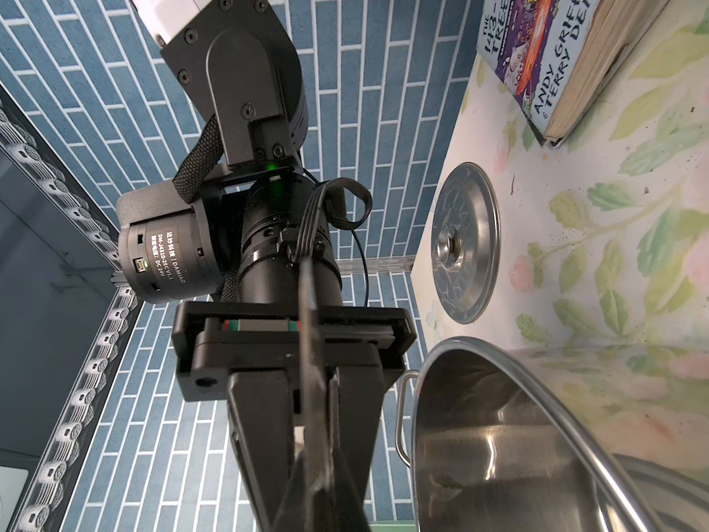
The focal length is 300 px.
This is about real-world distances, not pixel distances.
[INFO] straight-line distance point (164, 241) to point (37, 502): 84.2 centimetres
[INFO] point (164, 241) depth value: 15.4 centimetres
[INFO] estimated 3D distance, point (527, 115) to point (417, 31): 30.4 centimetres
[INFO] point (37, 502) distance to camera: 53.1 centimetres
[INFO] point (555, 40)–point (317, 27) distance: 36.3 centimetres
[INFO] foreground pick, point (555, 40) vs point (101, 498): point (555, 40)
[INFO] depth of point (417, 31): 52.6 centimetres
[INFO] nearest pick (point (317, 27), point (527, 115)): point (527, 115)
